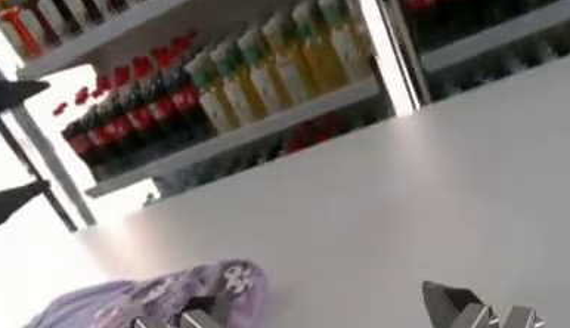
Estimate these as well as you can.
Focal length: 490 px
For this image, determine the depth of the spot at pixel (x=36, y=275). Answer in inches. Somewhere near 27.4in.
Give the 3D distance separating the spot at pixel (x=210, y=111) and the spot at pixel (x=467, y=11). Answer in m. Roughly 0.642m in a straight line.
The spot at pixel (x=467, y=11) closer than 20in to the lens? No.
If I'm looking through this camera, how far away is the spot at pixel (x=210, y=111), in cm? Approximately 125.2cm.
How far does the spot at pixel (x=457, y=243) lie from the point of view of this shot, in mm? Depth: 330mm.
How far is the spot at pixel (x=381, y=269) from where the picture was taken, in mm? Looks like 343mm.
